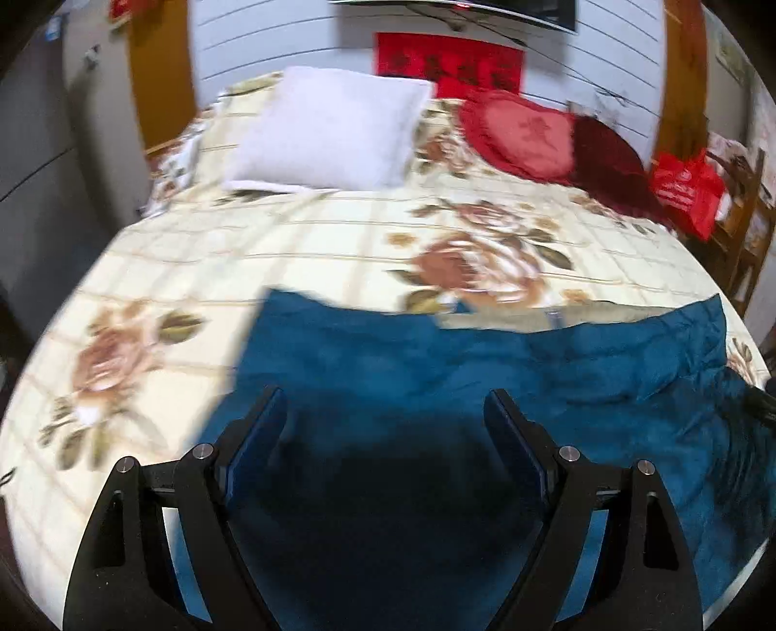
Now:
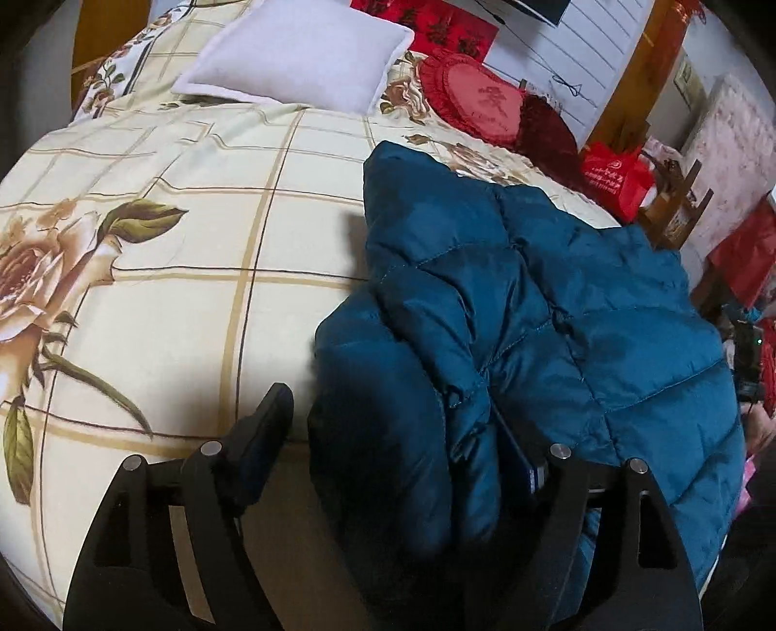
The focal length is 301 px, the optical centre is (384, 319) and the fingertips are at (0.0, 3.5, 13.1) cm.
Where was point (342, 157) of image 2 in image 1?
[338, 257]
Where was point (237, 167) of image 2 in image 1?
[251, 278]
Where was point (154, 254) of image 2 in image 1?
[185, 352]
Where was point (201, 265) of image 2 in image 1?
[209, 361]
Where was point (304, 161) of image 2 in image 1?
[305, 266]
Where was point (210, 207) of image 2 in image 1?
[223, 317]
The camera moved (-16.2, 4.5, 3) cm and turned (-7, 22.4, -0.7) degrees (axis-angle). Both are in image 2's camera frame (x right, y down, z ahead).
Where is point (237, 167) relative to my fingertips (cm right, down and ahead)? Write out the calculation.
Same point in image 1: (251, 278)
Lens distortion: large, but it mostly cancels out here
Corrected for the turn = (251, 278) rotated by (7, -22.4, 0.7) degrees = (63, 216)
Parallax in x = 63 − 237 = -174 px
Pixels from centre = 63 − 384 = -321 px
Depth = (focal length × move right − pixels from centre × move ahead) / parallax = (301 × (-16.2) − (-321) × 3) / (-174) = (-4876.2 − (-963)) / (-174) = -3913.2 / (-174) = 22.5 cm
Right of the camera ≈ -13.4 cm
Down from the camera ≈ -13.8 cm
From the fingertips = (right, down, depth) − fingertips = (-13.4, -13.8, 22.5) − (0.0, 3.5, 13.1) = (-13.4, -17.3, 9.4) cm
Would closing now pinch that exact spot? no
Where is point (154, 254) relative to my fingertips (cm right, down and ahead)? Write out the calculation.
Same point in image 1: (185, 352)
Lens distortion: too large to triangulate
Depth by eye ≈ 14.4 cm
Right of the camera ≈ -14.3 cm
Down from the camera ≈ -4.0 cm
From the fingertips = (right, down, depth) − fingertips = (-14.3, -4.0, 14.4) − (0.0, 3.5, 13.1) = (-14.3, -7.5, 1.3) cm
Would closing now pinch that exact spot? no
